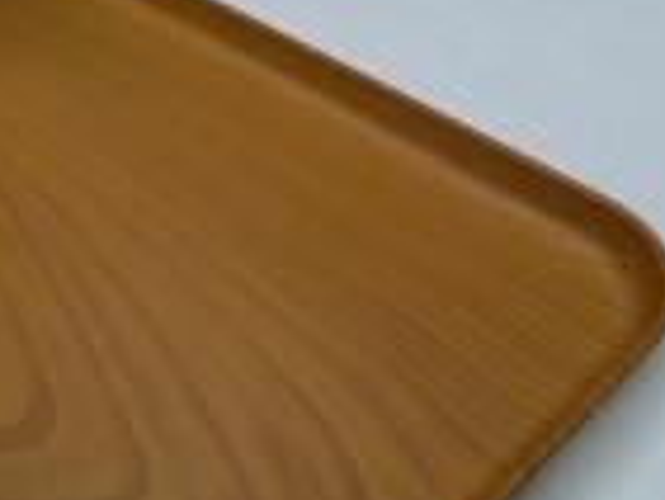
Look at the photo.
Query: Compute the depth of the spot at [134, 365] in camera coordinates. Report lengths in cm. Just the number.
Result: 22.8
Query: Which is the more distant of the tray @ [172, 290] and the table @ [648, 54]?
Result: table
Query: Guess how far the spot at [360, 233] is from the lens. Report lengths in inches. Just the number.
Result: 10.5
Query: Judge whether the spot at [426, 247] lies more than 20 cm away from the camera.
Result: Yes.
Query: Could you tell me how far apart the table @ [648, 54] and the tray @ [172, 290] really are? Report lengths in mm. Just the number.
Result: 187
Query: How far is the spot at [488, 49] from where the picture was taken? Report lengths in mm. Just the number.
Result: 343
